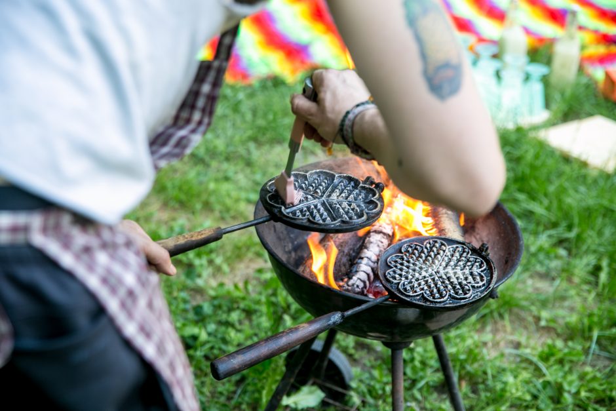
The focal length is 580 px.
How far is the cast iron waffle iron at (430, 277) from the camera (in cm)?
196.9
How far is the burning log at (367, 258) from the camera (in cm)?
229.9
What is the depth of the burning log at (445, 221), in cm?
247.9
